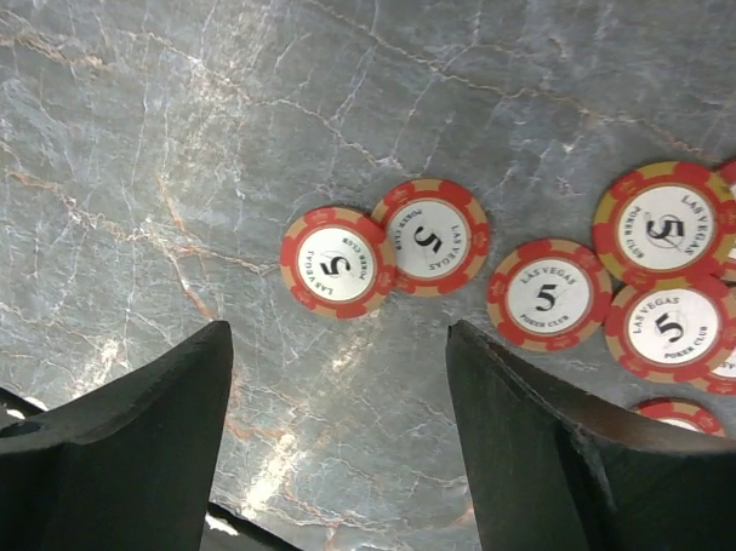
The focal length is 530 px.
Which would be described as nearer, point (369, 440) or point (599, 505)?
point (599, 505)

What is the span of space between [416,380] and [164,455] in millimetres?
117

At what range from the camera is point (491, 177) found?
168mm

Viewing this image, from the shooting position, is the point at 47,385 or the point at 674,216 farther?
the point at 47,385

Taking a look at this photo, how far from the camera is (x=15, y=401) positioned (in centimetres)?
21.4

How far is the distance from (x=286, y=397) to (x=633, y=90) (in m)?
0.156

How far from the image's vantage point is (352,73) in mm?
160

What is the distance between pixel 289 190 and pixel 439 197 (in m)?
0.050

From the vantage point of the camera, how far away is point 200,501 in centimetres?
11.3

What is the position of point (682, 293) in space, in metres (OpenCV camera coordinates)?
(0.100, 0.006, 0.170)

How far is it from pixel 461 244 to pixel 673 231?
0.208ft

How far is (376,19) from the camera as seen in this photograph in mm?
155

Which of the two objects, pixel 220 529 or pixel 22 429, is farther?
pixel 220 529

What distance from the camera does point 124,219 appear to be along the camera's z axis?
0.182 metres

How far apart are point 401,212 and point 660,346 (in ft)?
0.315

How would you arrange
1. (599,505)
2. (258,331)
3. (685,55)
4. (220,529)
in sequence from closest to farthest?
(599,505) < (685,55) < (258,331) < (220,529)

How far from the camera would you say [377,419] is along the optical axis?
0.658ft

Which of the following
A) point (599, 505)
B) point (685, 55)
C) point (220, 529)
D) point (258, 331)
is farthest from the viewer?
point (220, 529)

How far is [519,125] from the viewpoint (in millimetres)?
162

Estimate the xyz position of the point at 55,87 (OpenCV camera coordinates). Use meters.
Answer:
(-0.105, -0.063, 0.169)

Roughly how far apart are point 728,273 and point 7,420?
279mm

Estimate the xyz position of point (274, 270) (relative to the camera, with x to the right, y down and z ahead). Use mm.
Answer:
(-33, -2, 184)

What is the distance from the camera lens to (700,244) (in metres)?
0.162
